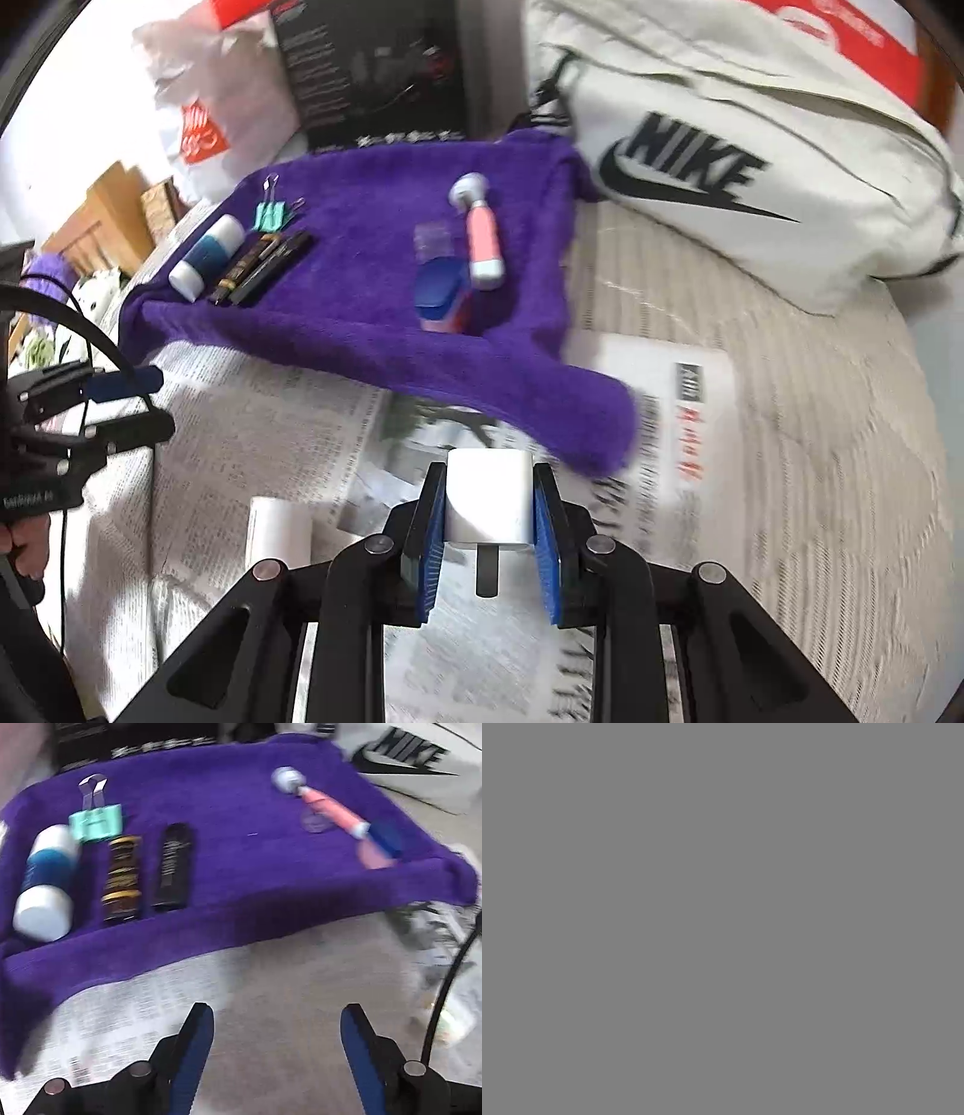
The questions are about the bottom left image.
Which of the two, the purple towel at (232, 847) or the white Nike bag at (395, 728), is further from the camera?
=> The white Nike bag
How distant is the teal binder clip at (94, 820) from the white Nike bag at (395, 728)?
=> 32.5 centimetres
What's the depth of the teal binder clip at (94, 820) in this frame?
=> 21.8 centimetres
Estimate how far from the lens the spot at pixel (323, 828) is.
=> 25.4 centimetres
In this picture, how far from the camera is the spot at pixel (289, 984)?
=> 16.9 centimetres
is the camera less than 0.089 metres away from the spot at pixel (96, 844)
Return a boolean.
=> False
